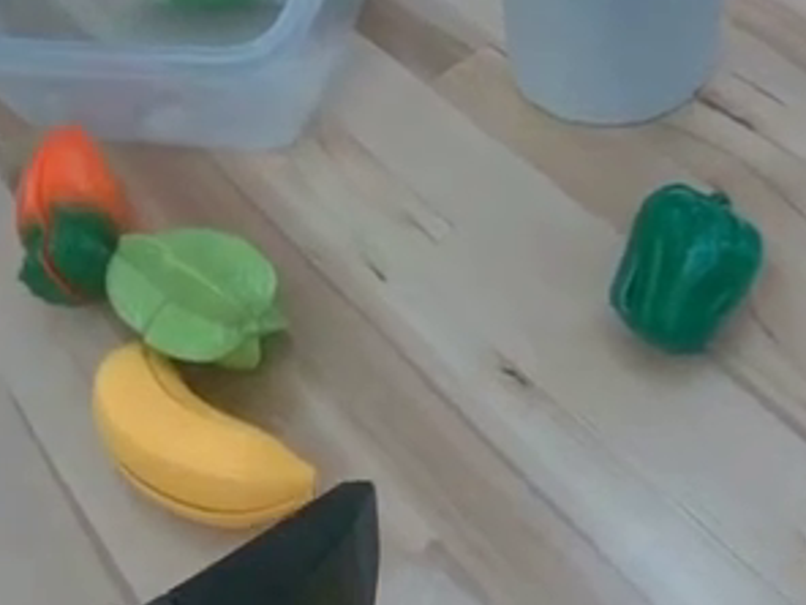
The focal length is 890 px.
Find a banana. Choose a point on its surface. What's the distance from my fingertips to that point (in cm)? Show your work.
Where the fingertips would meet: at (603, 510), depth ≈ 10.9 cm
Banana: at (205, 464), depth ≈ 28.2 cm
Forward = object depth - fingertip depth = 28.2 - 10.9 = 17.3 cm
Right of the fingertips ≈ -11.0 cm
Down from the fingertips ≈ 1.5 cm
Total distance = √(forward² + right² + down²) = √(17.3² + (-11.0)² + 1.5²) = 20.6 cm
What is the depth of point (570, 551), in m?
0.286
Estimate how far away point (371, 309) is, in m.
0.345
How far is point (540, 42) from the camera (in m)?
0.363
